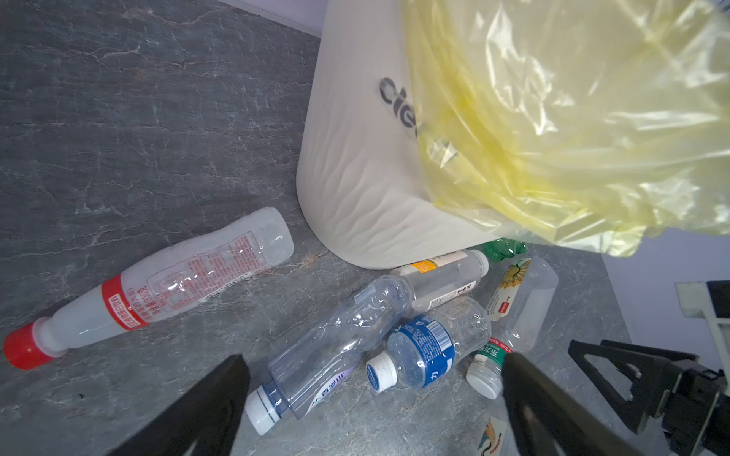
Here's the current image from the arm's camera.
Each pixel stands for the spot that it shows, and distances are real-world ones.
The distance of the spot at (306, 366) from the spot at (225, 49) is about 39.5 cm.
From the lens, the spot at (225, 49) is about 35.6 cm away.
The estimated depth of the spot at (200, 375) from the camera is 23.9 cm.
